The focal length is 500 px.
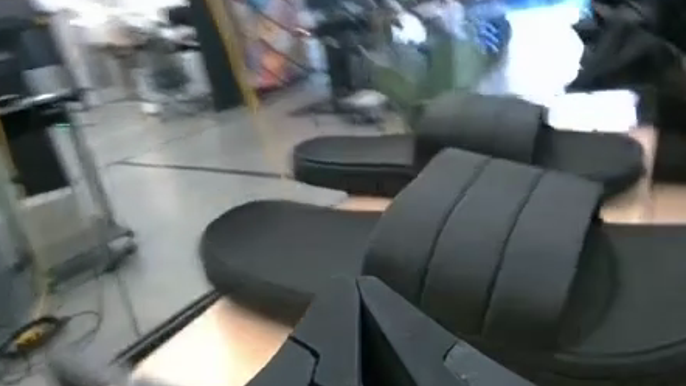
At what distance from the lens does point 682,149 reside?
64.2 cm

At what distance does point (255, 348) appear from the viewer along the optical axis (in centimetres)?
24.5

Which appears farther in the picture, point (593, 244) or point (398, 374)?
point (593, 244)

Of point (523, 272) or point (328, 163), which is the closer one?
point (523, 272)

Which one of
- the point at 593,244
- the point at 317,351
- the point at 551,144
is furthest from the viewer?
the point at 551,144

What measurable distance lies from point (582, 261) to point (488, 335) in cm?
6.0

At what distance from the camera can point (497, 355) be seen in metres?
0.183

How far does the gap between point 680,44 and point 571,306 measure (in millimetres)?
370

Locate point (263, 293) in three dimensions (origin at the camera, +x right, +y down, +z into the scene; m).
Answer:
(-0.040, 0.050, 0.244)

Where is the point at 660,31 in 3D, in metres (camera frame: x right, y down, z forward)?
(0.274, -0.140, 0.454)

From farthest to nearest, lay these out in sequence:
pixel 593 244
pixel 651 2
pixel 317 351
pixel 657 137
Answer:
pixel 657 137 > pixel 651 2 > pixel 593 244 > pixel 317 351

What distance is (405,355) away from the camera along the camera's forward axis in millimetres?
71

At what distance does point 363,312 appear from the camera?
3.41 inches

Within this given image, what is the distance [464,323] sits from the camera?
18.9cm

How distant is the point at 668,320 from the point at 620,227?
60mm

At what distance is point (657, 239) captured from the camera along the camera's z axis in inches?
8.50

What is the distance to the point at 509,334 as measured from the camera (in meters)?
0.182

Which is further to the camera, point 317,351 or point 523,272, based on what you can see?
point 523,272

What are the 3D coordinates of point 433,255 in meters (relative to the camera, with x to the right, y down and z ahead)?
(0.036, 0.025, 0.205)

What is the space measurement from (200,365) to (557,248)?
17.1cm

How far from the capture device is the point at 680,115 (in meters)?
0.627

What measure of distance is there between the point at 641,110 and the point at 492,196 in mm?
522

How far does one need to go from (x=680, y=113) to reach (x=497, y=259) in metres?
0.566
